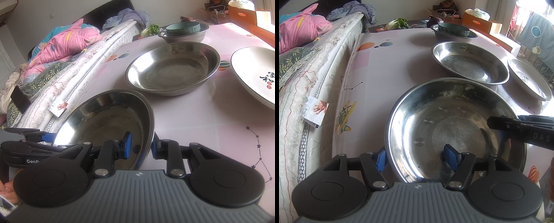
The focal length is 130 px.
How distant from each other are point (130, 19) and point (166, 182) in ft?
5.208

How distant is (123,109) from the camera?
0.195 meters

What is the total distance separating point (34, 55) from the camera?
35.15 inches

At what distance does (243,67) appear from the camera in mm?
173

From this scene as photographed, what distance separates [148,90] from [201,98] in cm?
8.5

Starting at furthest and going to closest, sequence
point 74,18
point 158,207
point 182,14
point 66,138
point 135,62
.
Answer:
point 74,18
point 182,14
point 135,62
point 66,138
point 158,207

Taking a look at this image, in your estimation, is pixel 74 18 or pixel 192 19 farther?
pixel 74 18

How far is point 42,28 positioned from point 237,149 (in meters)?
3.148

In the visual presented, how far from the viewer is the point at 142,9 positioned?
1486mm

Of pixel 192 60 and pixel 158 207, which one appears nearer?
pixel 158 207

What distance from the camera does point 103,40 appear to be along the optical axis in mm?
708

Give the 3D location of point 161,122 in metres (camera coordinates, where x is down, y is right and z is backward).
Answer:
(0.026, 0.033, -0.187)

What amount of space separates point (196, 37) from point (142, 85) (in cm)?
21.3

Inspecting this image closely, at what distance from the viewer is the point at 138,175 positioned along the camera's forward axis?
5.4cm

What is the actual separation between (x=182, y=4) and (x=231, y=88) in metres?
1.869

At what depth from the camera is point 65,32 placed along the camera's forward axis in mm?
727

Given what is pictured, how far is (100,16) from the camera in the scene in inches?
61.51

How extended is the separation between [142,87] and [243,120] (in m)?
0.191

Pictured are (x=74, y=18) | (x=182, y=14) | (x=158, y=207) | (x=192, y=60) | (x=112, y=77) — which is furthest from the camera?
(x=74, y=18)

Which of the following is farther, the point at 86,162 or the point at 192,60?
the point at 192,60

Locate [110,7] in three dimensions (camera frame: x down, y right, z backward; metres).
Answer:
(-1.445, -0.425, -1.469)

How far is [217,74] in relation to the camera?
0.209 meters

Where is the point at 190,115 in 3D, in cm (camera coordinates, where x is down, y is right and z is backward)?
(1.6, 7.5, -17.4)
